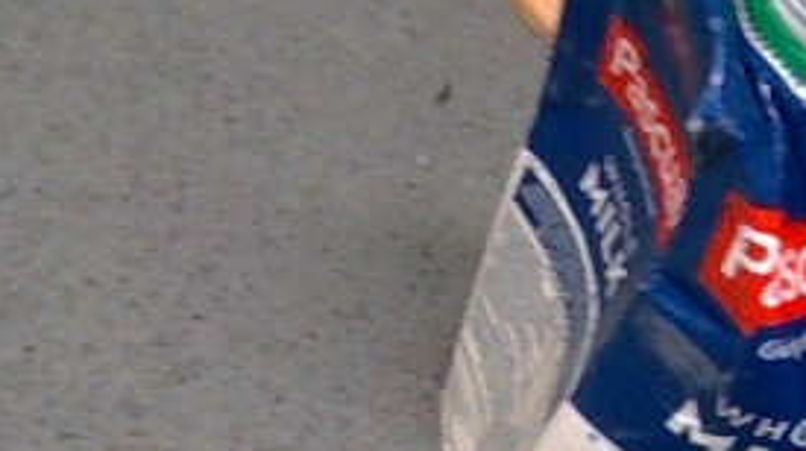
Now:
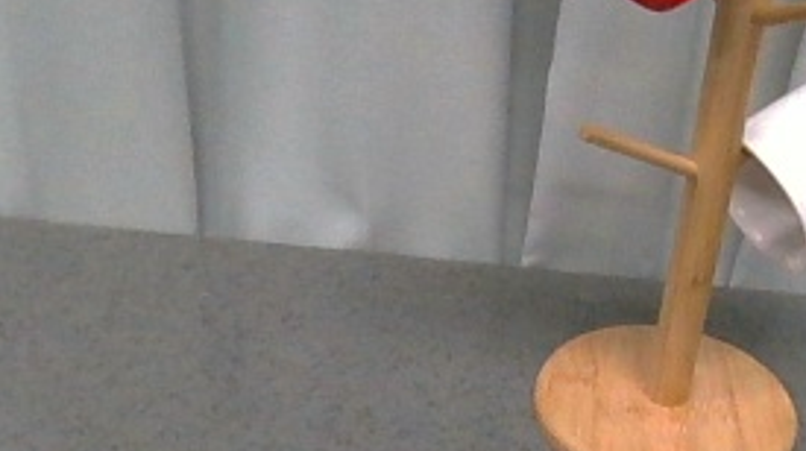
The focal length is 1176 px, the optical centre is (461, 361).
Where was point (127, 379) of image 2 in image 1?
out of view
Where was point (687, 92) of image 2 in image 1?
out of view
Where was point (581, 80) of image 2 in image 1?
out of view
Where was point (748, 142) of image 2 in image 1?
out of view
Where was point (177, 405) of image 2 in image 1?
out of view
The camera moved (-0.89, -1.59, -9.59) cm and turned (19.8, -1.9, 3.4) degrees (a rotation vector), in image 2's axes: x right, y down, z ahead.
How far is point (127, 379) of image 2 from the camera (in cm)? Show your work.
Same point in image 1: out of view, so can't triangulate
Estimated depth: about 58.7 cm
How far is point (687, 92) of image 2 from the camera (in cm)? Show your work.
Same point in image 1: out of view, so can't triangulate
Estimated depth: about 62.1 cm
